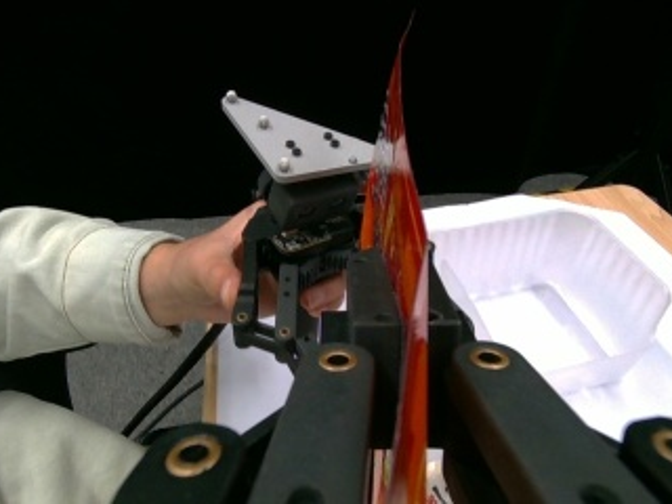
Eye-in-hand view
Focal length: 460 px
Estimate the camera's range to the spot at pixel <639, 145>. Report lengths in centimetres. No need to be exact. Roughly 142 cm.
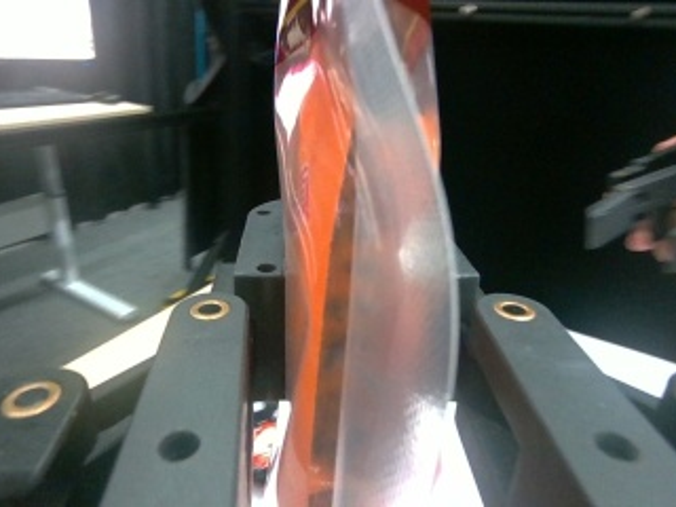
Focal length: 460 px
Estimate the camera's range to the spot at pixel <231, 110>. Report lengths in centimetres. No need to be exact. Roughly 141 cm.
